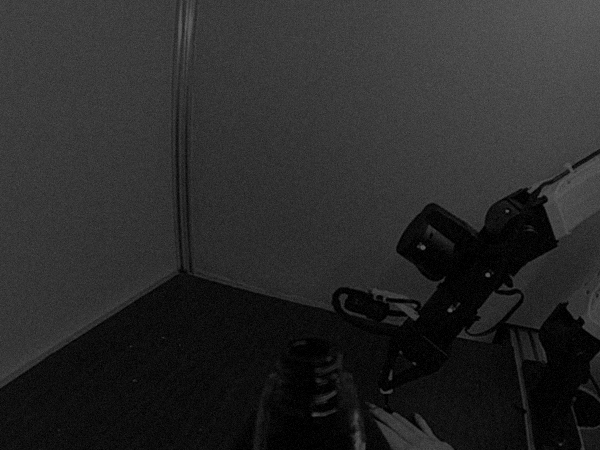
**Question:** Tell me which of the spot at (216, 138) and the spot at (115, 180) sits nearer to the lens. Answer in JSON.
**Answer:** {"answer": "spot at (115, 180)"}

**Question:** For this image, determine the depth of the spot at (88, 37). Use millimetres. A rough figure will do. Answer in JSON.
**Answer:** {"answer_mm": 510}

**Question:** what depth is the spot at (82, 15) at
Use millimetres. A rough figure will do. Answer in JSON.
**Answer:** {"answer_mm": 483}

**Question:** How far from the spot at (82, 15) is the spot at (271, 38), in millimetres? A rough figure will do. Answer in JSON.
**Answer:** {"answer_mm": 353}

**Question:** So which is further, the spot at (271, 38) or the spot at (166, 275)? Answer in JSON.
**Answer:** {"answer": "spot at (166, 275)"}

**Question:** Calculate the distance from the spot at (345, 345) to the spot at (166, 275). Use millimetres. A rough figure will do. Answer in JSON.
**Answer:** {"answer_mm": 452}

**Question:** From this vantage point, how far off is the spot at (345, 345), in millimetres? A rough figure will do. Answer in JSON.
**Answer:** {"answer_mm": 600}

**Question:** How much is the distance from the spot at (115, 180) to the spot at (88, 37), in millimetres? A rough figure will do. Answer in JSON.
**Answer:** {"answer_mm": 267}

